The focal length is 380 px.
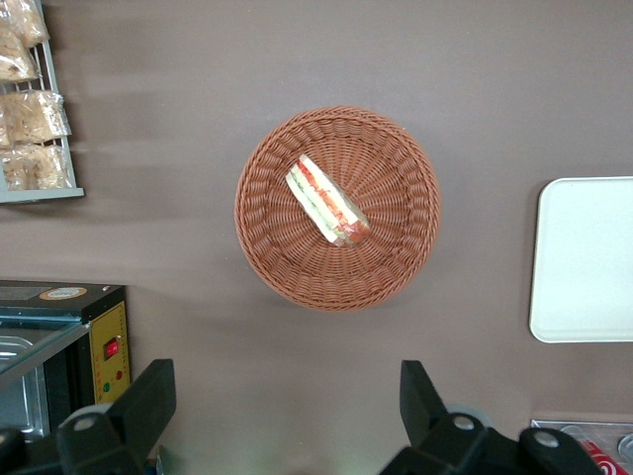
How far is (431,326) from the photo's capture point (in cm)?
63.2

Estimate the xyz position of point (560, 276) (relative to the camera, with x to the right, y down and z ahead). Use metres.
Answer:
(0.384, 0.054, 0.608)

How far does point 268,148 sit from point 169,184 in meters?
0.181

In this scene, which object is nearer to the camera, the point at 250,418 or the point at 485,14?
the point at 485,14

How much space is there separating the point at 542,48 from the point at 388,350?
51.3 centimetres

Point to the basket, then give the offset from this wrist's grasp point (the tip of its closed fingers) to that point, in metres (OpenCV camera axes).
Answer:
(268, 237), offset (-0.066, -0.060, 0.431)

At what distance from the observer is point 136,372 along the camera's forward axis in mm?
665

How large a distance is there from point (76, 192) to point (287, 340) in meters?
0.404

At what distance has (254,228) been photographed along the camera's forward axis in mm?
575

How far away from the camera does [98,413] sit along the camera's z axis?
111 mm

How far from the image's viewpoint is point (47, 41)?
553 mm

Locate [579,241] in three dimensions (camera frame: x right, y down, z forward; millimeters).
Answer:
(407, -1, 597)

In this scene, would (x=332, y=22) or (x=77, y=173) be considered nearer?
(x=332, y=22)

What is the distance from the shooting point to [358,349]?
25.35 inches

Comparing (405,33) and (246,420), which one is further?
(246,420)

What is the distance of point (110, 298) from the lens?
58.8 cm

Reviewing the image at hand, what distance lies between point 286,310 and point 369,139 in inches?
11.87

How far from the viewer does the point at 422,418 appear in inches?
4.57
